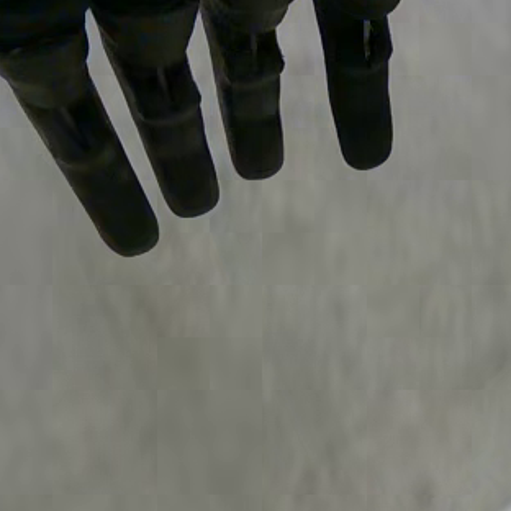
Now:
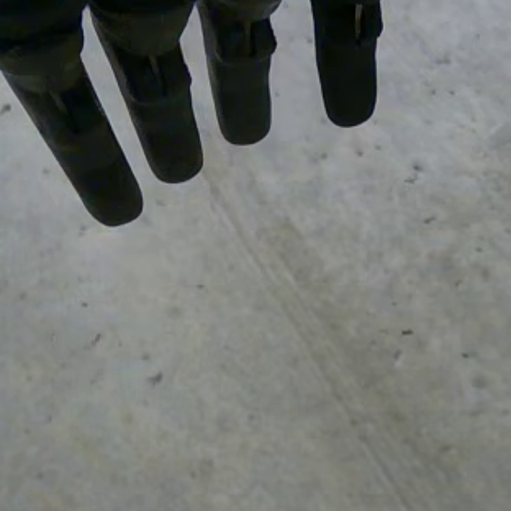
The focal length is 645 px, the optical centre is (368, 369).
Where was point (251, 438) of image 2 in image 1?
out of view
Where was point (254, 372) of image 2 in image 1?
[3, 241]
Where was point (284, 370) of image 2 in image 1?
[36, 245]
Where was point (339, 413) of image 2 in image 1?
[89, 296]
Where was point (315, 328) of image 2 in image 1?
[75, 209]
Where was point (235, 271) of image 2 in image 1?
out of view
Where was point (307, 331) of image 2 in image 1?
[66, 211]
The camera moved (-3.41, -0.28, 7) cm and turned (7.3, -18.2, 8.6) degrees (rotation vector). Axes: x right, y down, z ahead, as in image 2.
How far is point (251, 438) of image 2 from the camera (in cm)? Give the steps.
In image 1: out of view, so can't triangulate
Depth ≈ 52.3 cm
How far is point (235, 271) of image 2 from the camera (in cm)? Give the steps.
In image 1: out of view, so can't triangulate
Depth ≈ 57.3 cm
